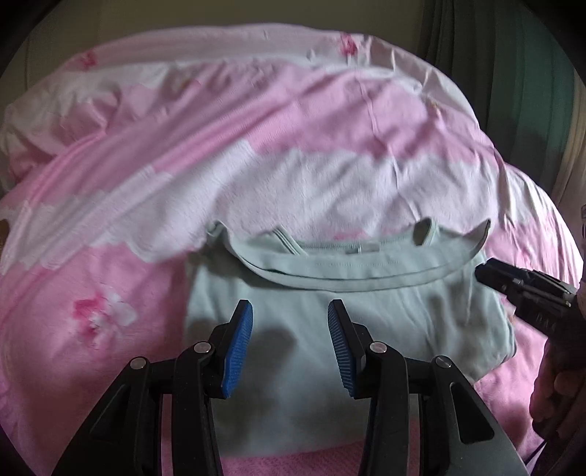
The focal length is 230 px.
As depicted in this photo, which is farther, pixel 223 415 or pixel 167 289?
pixel 167 289

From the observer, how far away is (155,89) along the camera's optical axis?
0.292m

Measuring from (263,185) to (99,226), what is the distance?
188 millimetres

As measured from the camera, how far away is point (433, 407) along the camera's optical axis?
4.9cm

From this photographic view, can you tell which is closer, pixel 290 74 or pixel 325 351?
pixel 325 351

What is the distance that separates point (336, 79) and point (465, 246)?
35.3cm

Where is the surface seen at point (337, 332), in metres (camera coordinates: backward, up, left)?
(-0.095, -0.037, -0.021)

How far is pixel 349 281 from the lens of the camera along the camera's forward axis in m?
0.175

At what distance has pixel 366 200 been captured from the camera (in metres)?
0.256

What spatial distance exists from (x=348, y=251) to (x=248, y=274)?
0.319 feet

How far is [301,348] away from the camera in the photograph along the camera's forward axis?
0.133 meters

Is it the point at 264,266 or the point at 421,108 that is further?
the point at 421,108

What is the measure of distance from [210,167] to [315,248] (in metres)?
0.140

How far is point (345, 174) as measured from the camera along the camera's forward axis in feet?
0.841

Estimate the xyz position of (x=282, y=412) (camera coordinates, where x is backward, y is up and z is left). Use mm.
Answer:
(-106, -95, 4)

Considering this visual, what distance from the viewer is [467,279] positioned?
0.190 meters

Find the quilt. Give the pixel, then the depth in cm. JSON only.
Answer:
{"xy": [256, 147], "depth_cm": 25.5}

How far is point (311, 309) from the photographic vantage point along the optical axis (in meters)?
0.155
